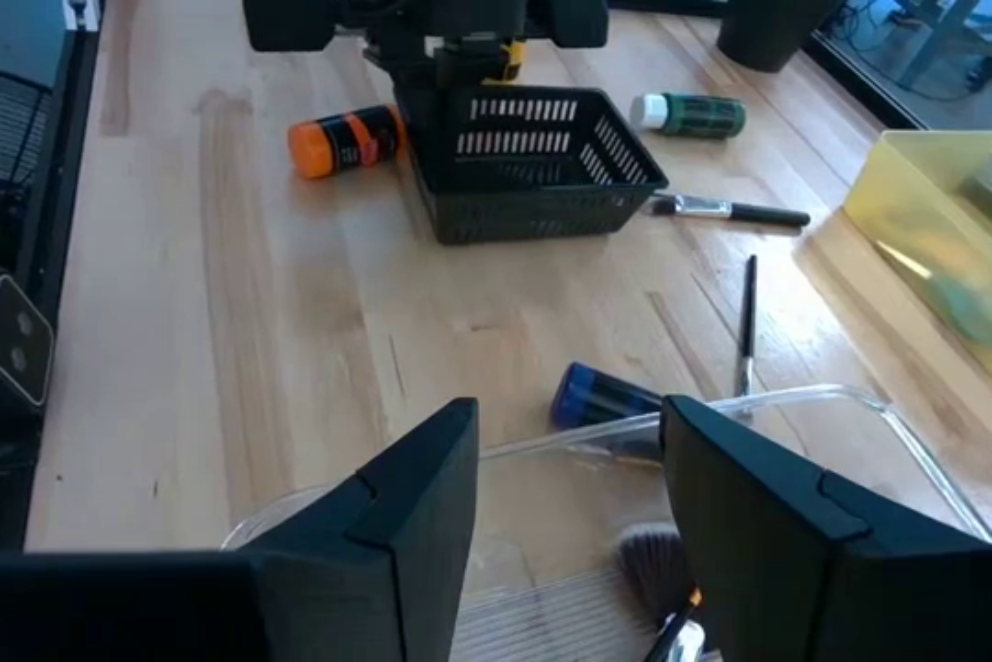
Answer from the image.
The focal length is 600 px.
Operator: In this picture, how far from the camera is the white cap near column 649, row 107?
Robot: 49.2 cm
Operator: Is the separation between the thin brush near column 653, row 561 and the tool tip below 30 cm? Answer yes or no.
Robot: yes
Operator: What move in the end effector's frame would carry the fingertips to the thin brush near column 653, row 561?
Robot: right by 4.4 cm, down by 12.7 cm, forward by 10.9 cm
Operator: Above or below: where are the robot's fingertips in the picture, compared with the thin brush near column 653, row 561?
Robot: above
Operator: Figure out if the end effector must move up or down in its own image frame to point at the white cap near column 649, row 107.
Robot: up
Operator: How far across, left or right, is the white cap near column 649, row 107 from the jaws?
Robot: right by 9.0 cm
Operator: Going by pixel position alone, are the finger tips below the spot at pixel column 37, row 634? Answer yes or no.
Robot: no
